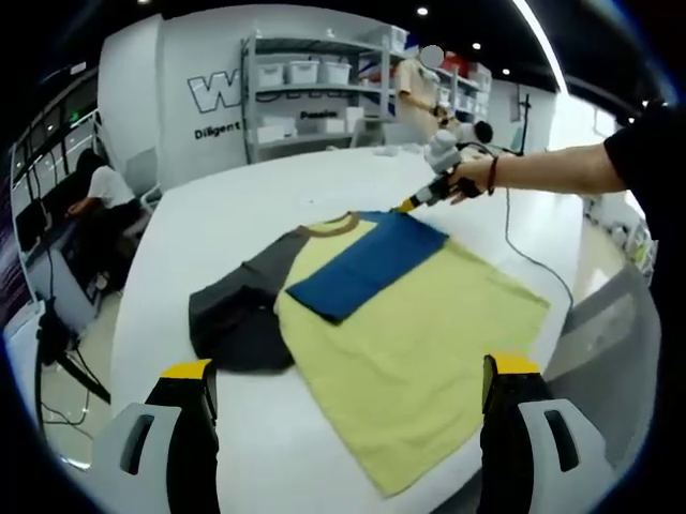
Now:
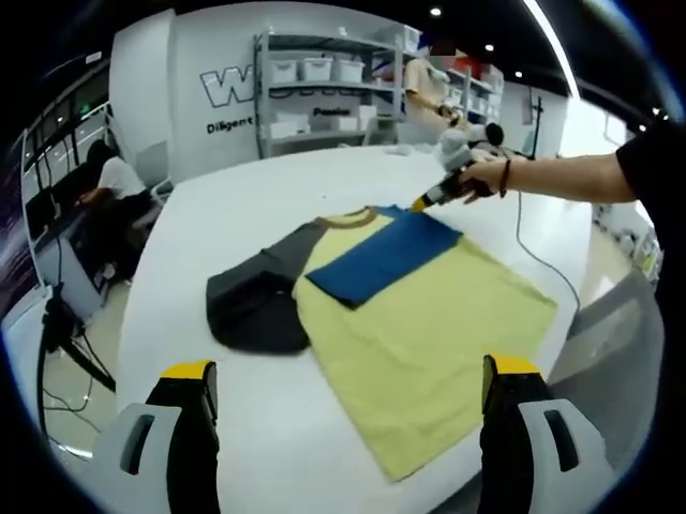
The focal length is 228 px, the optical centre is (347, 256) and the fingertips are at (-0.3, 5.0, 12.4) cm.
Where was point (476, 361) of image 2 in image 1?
[470, 366]
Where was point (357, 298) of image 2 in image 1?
[340, 313]
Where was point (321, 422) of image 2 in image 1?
[309, 438]
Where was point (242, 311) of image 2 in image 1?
[224, 327]
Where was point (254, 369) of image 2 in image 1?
[239, 388]
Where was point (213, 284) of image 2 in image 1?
[195, 300]
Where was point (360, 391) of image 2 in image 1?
[346, 406]
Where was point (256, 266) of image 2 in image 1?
[237, 280]
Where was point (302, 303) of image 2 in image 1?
[284, 319]
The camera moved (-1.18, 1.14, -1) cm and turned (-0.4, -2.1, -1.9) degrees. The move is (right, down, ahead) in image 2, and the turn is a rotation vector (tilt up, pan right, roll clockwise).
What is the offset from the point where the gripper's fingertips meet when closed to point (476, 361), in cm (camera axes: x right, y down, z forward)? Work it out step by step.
Same point in image 1: (470, 366)
Lens distortion: too large to triangulate
Depth ~ 21.4 cm
Right of the camera ~ 15.0 cm
Down from the camera ~ 12.2 cm
From the fingertips = (right, down, depth) - fingertips = (15.0, 12.2, 21.4) - (-0.3, 5.0, 12.4) = (15.3, 7.2, 9.0) cm
If I closed now, would that point be between the fingertips? no
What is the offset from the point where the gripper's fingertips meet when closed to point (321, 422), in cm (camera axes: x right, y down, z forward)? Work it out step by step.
Same point in image 1: (309, 438)
Lens distortion: too large to triangulate
Depth ~ 17.0 cm
Right of the camera ~ -2.5 cm
Down from the camera ~ 15.4 cm
From the fingertips = (right, down, depth) - fingertips = (-2.5, 15.4, 17.0) - (-0.3, 5.0, 12.4) = (-2.2, 10.4, 4.6) cm
If I closed now, would that point be between the fingertips? no
